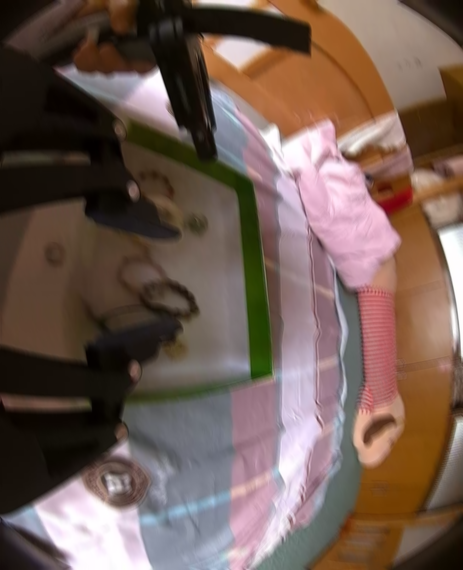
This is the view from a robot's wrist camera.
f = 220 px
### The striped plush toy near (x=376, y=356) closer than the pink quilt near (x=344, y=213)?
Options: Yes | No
No

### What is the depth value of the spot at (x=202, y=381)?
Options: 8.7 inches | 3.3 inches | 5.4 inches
8.7 inches

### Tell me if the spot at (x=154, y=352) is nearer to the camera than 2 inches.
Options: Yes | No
No

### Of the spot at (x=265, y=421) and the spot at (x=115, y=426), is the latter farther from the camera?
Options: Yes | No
No

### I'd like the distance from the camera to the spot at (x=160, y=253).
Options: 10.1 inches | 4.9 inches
10.1 inches

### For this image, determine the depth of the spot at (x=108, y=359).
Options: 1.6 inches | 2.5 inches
2.5 inches

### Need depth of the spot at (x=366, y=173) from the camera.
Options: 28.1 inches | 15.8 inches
28.1 inches

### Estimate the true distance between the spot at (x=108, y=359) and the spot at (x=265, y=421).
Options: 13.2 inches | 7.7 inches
13.2 inches

